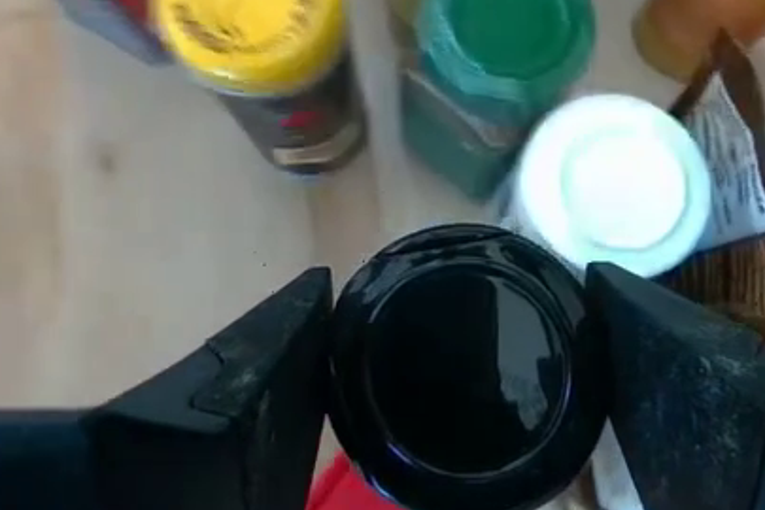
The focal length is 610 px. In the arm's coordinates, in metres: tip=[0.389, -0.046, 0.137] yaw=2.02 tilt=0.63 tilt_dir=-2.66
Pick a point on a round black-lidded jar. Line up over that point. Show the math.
Round black-lidded jar: pixel (454, 369)
Spot straight below the gripper: (455, 291)
Error right in the picture ~ -0.002 m
Error up in the picture ~ -0.013 m
Picture right, in the arm's axes = (cos(yaw), sin(yaw)) = (cos(2.02), sin(2.02)) = (-0.434, 0.901)
Picture up, in the arm's axes = (-sin(yaw), cos(yaw)) = (-0.901, -0.434)
Move = error right * picture right + error up * picture up = -0.002 * (-0.434, 0.901) + (-0.013) * (-0.901, -0.434) = (0.013, 0.004) m
Goal = tip + move = (0.389, -0.046) + (0.013, 0.004) = (0.402, -0.042) m
Distance to move = sqrt(0.013**2 + 0.004**2) = 0.014 m
Already lined up (within 0.02 m)? 0.014 < 0.02, so yes
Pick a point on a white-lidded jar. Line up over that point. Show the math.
White-lidded jar: pixel (605, 187)
Spot straight below the gripper: (455, 291)
Error right in the picture ~ 0.039 m
Error up in the picture ~ 0.028 m
Picture right, in the arm's axes = (cos(yaw), sin(yaw)) = (cos(2.02), sin(2.02)) = (-0.434, 0.901)
Picture up, in the arm's axes = (-sin(yaw), cos(yaw)) = (-0.901, -0.434)
Move = error right * picture right + error up * picture up = 0.039 * (-0.434, 0.901) + 0.028 * (-0.901, -0.434) = (-0.042, 0.023) m
Goal = tip + move = (0.389, -0.046) + (-0.042, 0.023) = (0.347, -0.023) m
Distance to move = sqrt((-0.042)**2 + 0.023**2) = 0.048 m
Already lined up (within 0.02 m)? 0.048 >= 0.02, so no
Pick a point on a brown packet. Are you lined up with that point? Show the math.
Brown packet: pixel (745, 208)
Spot straight below the gripper: (455, 291)
Error right in the picture ~ 0.076 m
Error up in the picture ~ 0.024 m
Picture right, in the arm's axes = (cos(yaw), sin(yaw)) = (cos(2.02), sin(2.02)) = (-0.434, 0.901)
Picture up, in the arm's axes = (-sin(yaw), cos(yaw)) = (-0.901, -0.434)
Move = error right * picture right + error up * picture up = 0.076 * (-0.434, 0.901) + 0.024 * (-0.901, -0.434) = (-0.055, 0.058) m
Goal = tip + move = (0.389, -0.046) + (-0.055, 0.058) = (0.334, 0.012) m
Distance to move = sqrt((-0.055)**2 + 0.058**2) = 0.080 m
Lined up (within 0.02 m)? 0.080 >= 0.02, so no
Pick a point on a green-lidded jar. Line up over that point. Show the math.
Green-lidded jar: pixel (503, 29)
Spot straight below the gripper: (455, 291)
Error right in the picture ~ 0.016 m
Error up in the picture ~ 0.069 m
Picture right, in the arm's axes = (cos(yaw), sin(yaw)) = (cos(2.02), sin(2.02)) = (-0.434, 0.901)
Picture up, in the arm's axes = (-sin(yaw), cos(yaw)) = (-0.901, -0.434)
Move = error right * picture right + error up * picture up = 0.016 * (-0.434, 0.901) + 0.069 * (-0.901, -0.434) = (-0.069, -0.016) m
Goal = tip + move = (0.389, -0.046) + (-0.069, -0.016) = (0.320, -0.062) m
Distance to move = sqrt((-0.069)**2 + (-0.016)**2) = 0.071 m
Already lined up (within 0.02 m)? 0.071 >= 0.02, so no
